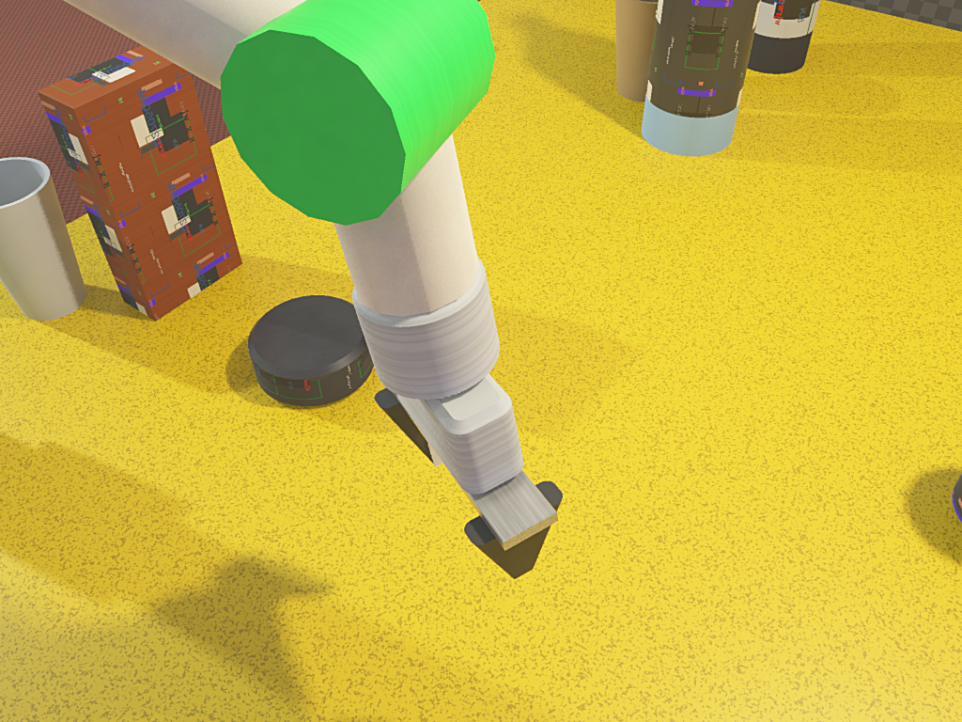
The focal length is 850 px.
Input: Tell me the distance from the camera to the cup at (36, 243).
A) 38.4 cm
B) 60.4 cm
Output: B
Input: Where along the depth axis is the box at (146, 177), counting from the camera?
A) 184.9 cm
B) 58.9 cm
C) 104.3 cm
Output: B
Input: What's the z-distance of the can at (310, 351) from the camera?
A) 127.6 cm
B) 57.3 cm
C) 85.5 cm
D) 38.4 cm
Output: B
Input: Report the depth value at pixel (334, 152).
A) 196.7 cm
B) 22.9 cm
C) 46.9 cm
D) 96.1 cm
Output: B
